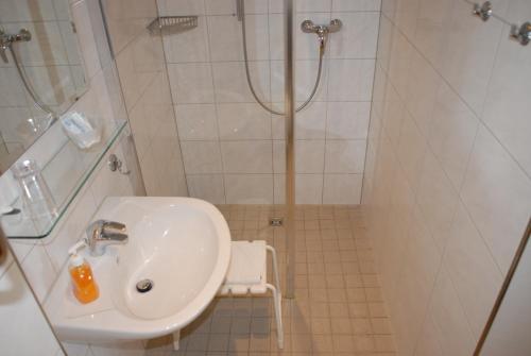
Along the camera's viewing axis, the white shower seat is 2.36 metres out.
Seen from the camera, the glass shelf lies at a depth of 1.75 metres.
The distance between the camera and the soap dispenser pump comes out to 1.73 metres.
Depth comparison of the shower hose and the bathroom sink near <153, 258>: the farther is the shower hose.
The scene depth at the surface at <57, 136> is 1.83 metres.
Of the surface at <69, 108> and the surface at <10, 278>, the one farther from the camera is the surface at <69, 108>.
